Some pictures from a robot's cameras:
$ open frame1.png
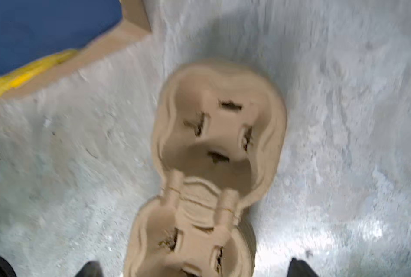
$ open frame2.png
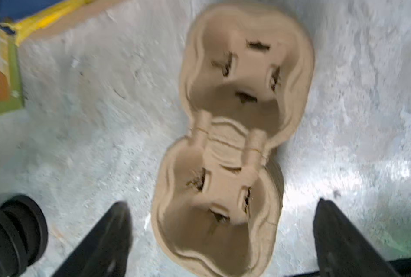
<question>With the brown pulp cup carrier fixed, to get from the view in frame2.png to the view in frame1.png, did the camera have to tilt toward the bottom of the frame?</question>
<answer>No.</answer>
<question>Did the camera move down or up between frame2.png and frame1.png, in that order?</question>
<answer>Up.</answer>
